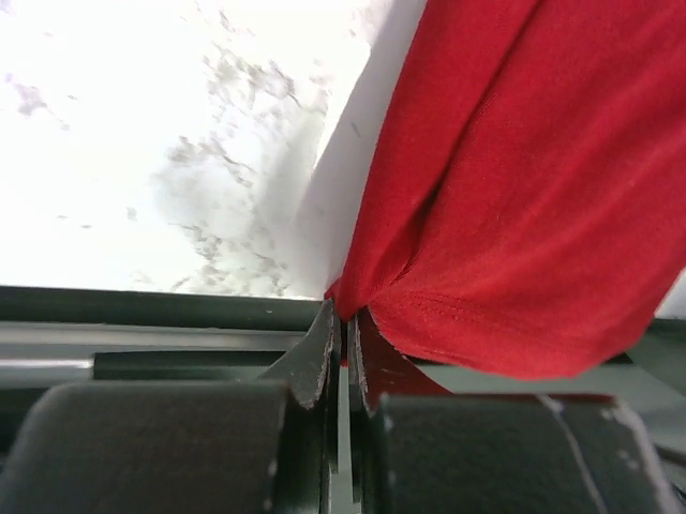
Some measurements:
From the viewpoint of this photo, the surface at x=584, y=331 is 19 cm away.
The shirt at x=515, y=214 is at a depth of 15 cm.
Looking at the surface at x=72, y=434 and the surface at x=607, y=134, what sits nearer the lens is the surface at x=72, y=434.
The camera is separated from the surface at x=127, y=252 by 13 cm.
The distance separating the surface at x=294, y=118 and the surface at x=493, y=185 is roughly 7 cm.
